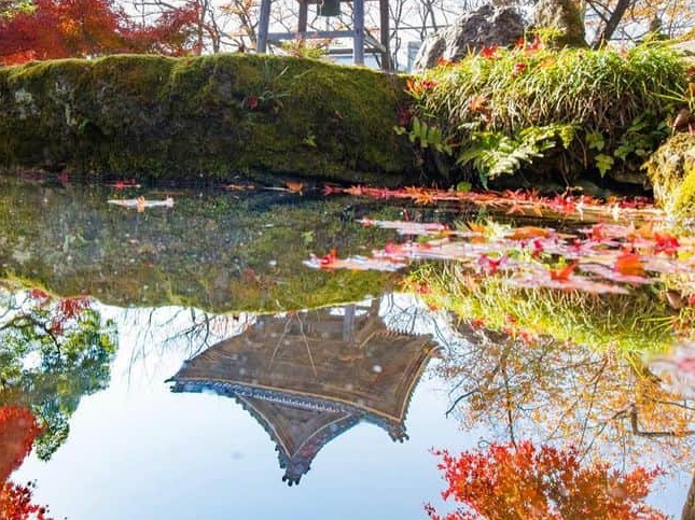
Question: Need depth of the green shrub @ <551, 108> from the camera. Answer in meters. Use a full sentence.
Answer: Looking through the camera, the green shrub @ <551, 108> is about 4.88m away.

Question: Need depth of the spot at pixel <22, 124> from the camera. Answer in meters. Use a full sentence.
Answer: Looking through the camera, the spot at pixel <22, 124> is about 5.96m away.

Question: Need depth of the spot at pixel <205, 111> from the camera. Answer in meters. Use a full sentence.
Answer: Looking through the camera, the spot at pixel <205, 111> is about 5.48m away.

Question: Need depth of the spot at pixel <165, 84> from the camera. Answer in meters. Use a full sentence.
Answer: Looking through the camera, the spot at pixel <165, 84> is about 5.61m away.

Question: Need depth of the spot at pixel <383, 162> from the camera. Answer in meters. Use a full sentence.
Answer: Looking through the camera, the spot at pixel <383, 162> is about 5.41m away.

